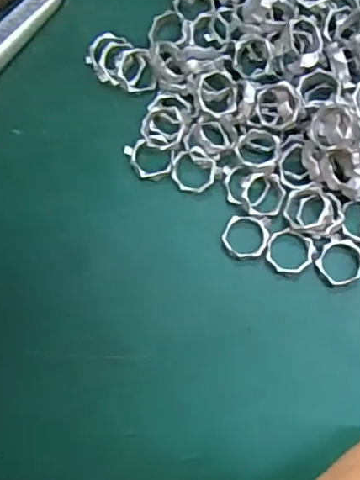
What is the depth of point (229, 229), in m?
0.243
